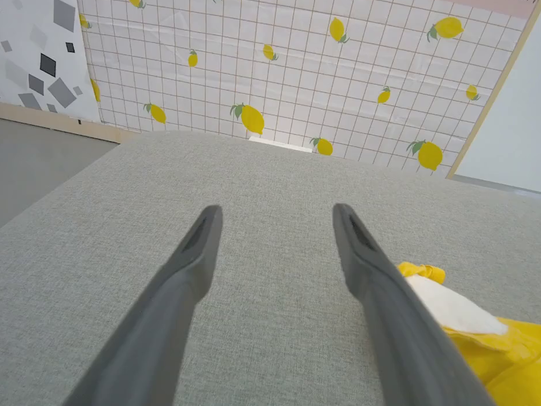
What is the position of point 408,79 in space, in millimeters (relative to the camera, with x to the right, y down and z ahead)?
(390, -350, 786)

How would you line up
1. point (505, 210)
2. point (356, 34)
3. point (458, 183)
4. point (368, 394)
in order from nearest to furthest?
1. point (368, 394)
2. point (505, 210)
3. point (458, 183)
4. point (356, 34)

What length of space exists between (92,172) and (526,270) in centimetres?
49.0

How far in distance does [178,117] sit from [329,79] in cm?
51.7

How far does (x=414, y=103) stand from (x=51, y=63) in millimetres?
1179

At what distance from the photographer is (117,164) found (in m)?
0.360

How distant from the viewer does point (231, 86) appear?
0.874 metres

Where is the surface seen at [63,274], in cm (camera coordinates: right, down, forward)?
(-16.6, 5.7, 22.2)

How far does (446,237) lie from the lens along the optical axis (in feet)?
0.999

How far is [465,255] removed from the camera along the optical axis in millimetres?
284

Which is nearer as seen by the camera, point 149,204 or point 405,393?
point 405,393

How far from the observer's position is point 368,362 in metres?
0.195

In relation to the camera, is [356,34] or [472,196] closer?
[472,196]

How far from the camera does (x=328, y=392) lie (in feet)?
0.588

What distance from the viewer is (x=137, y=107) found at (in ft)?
3.174

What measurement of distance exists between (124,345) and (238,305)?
0.165 metres

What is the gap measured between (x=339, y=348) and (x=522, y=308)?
17.3 centimetres

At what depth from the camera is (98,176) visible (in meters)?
0.335

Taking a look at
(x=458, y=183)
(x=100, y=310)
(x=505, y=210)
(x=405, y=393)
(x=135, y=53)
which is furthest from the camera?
(x=135, y=53)

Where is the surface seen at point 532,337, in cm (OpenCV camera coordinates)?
(19.0, 9.8, 20.1)

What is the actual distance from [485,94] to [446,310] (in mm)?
847

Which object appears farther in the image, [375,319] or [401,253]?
[401,253]

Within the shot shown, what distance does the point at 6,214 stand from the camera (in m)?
0.717
